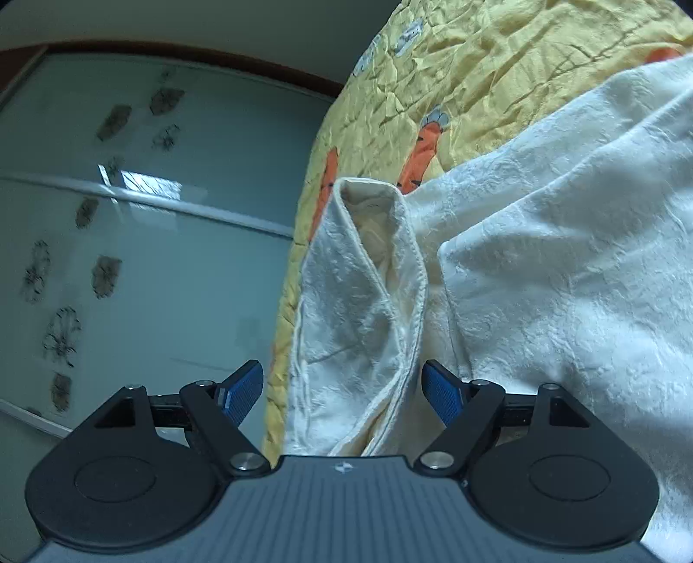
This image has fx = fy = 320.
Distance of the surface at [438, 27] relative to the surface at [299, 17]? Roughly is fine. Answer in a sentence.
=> The Euclidean distance from the surface at [299, 17] to the surface at [438, 27] measures 1146 mm.
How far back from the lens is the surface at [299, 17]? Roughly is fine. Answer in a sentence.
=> In camera coordinates, the surface at [299, 17] has a depth of 953 mm.
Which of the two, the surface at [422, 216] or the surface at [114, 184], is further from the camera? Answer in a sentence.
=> Depth comparison of the surface at [422, 216] and the surface at [114, 184]: the farther is the surface at [114, 184].
